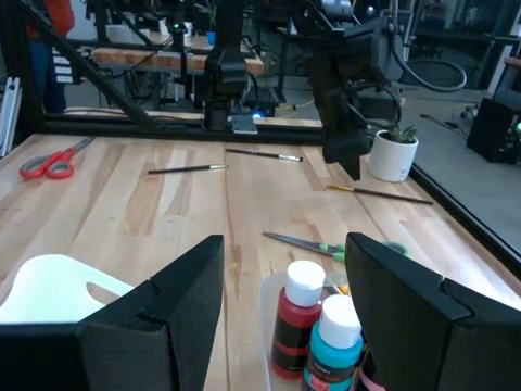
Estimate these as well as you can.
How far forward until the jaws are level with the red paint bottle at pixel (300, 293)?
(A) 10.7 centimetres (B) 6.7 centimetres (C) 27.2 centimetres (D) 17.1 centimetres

A

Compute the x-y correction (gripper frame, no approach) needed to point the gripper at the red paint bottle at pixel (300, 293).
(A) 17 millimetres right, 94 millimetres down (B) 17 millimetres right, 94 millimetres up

A

